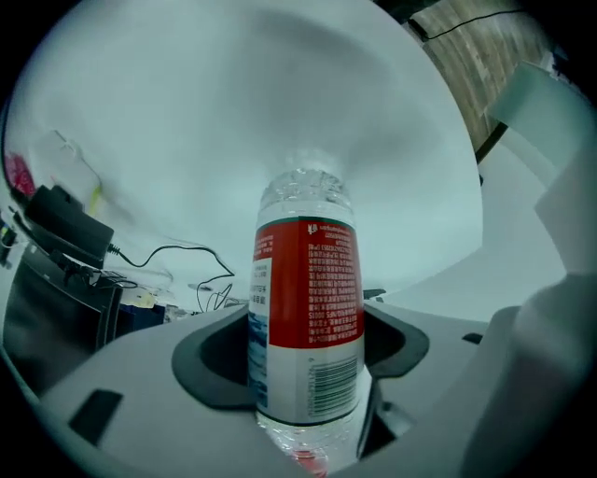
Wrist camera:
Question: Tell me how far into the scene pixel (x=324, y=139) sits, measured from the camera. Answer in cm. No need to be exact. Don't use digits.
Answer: Ten centimetres

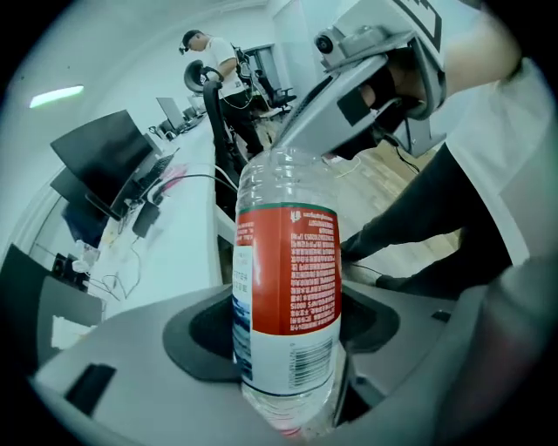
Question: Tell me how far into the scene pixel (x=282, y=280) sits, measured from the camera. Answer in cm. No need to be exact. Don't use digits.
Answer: Five centimetres

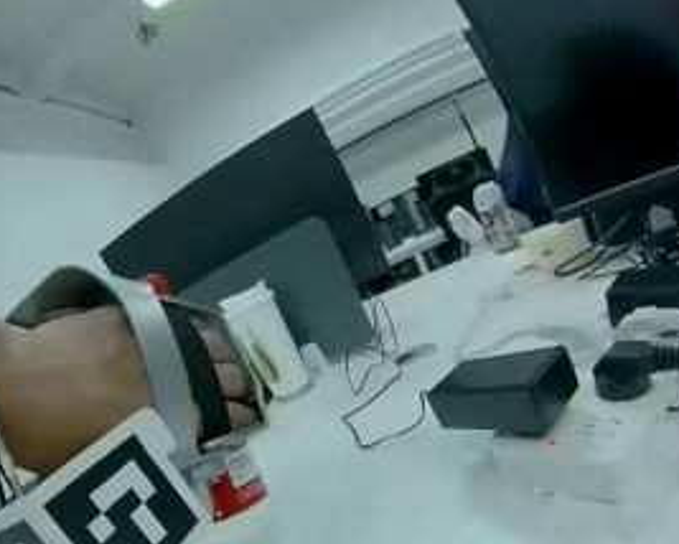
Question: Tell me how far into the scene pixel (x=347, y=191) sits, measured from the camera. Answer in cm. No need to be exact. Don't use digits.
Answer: Seventy-eight centimetres

